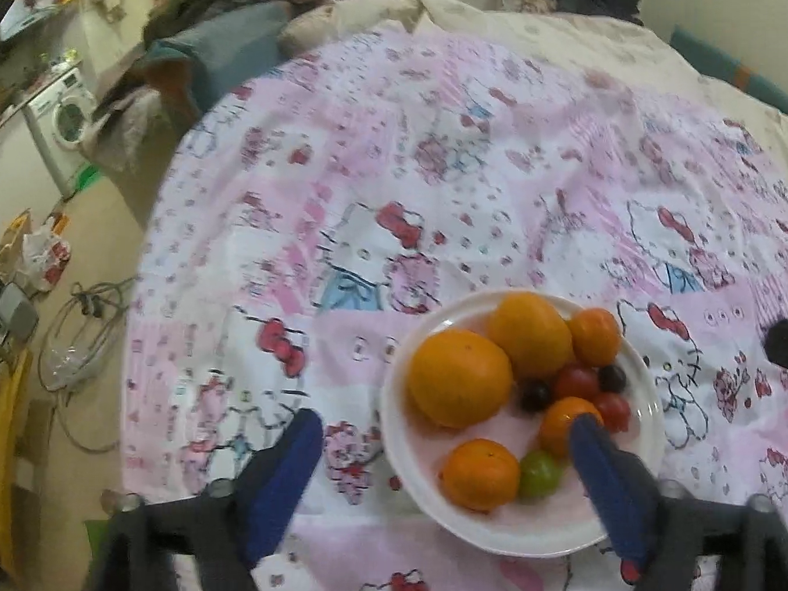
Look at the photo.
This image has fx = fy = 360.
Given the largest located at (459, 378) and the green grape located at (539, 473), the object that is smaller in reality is the green grape.
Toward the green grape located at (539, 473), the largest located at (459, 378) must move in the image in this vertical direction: down.
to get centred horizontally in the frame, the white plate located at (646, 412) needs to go left.
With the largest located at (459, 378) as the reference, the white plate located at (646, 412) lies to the right in the picture.
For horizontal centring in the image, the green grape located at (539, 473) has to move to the left.
